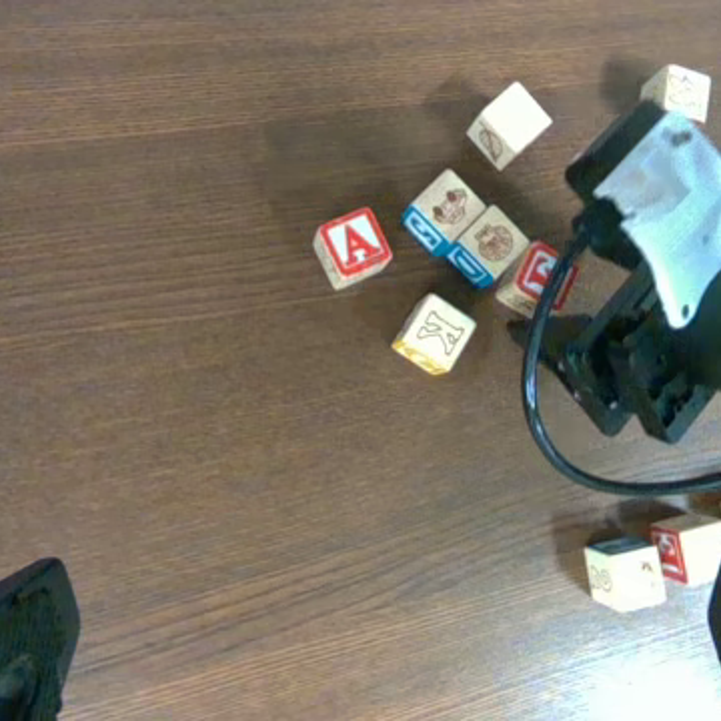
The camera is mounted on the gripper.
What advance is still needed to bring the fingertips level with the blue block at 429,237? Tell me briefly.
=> Approx. 287 mm.
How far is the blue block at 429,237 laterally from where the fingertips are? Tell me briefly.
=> Estimate: 18 mm right.
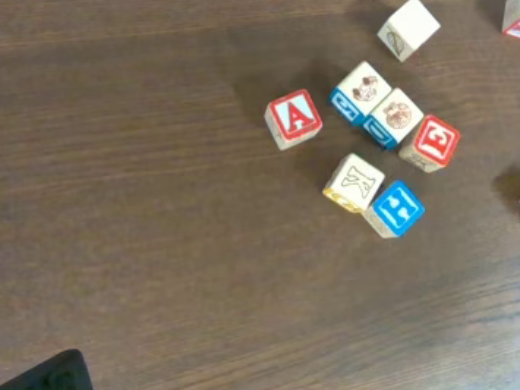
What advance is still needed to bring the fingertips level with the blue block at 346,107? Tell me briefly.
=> Approx. 287 mm.
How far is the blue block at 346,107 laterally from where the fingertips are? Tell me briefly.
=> Estimate: 15 mm right.
